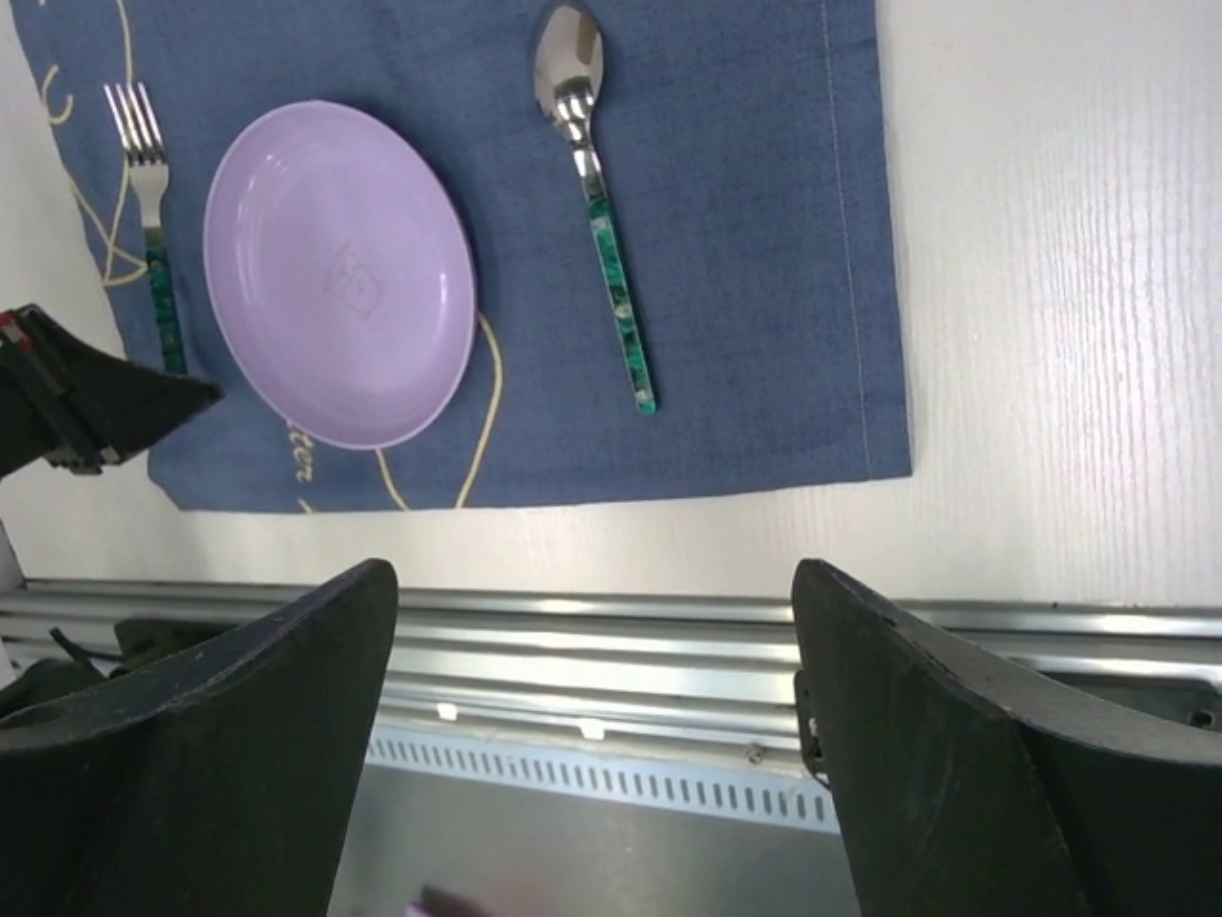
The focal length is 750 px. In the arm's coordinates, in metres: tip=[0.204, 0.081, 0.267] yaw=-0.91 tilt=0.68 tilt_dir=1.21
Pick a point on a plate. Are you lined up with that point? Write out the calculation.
Plate: pixel (337, 256)
Where the gripper would land if lowered straight down: (795, 366)
Offset right in the picture ~ -0.282 m
Offset up in the picture ~ 0.047 m
Picture right, in the arm's axes = (cos(yaw), sin(yaw)) = (cos(-0.91), sin(-0.91)) = (0.614, -0.790)
Picture up, in the arm's axes = (-sin(yaw), cos(yaw)) = (0.790, 0.614)
Move = offset right * picture right + offset up * picture up = -0.282 * (0.614, -0.790) + 0.047 * (0.790, 0.614) = (-0.136, 0.252) m
New position = tip + move = (0.204, 0.081) + (-0.136, 0.252) = (0.068, 0.333) m
Distance to move = sqrt((-0.136)**2 + 0.252**2) = 0.286 m
Lined up (within 0.02 m)? 0.286 >= 0.02, so no
